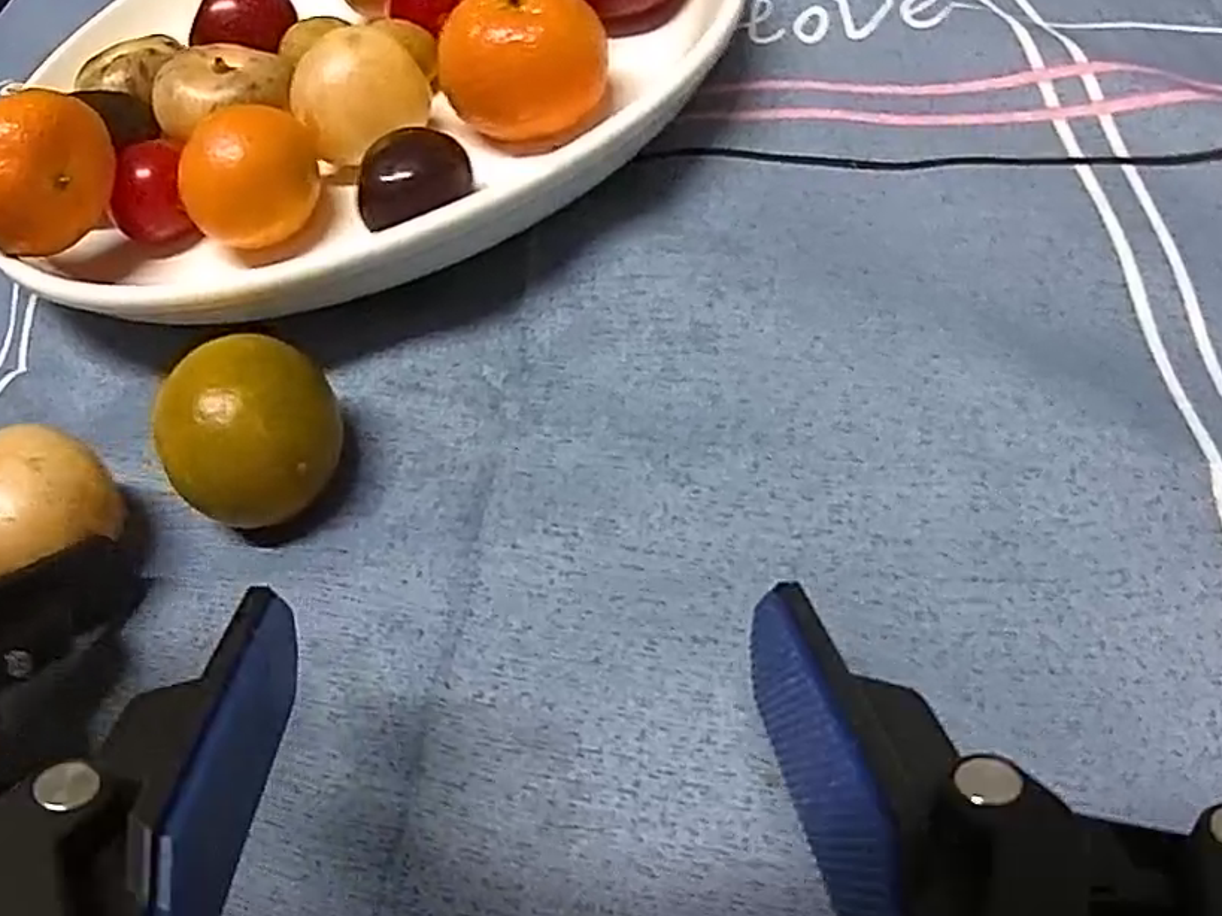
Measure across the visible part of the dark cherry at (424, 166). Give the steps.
Actual size ≈ 2.7 cm
Endpoints: (357, 193), (465, 150)
Size in pixels = √((465 − 357)² + (193 − 150)²) = 116 px
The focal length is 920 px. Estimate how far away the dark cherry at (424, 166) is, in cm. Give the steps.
Distance = focal length × actual size ÷ size in pixels = 920 × 2.7 ÷ 116 = 21.4 cm
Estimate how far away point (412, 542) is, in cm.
17.4
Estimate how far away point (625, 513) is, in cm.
17.0
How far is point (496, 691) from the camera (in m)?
0.150
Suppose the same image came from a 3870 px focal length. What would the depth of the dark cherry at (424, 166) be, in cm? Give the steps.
Distance = focal length × actual size ÷ size in pixels = 3870 × 2.7 ÷ 116 = 90.1 cm
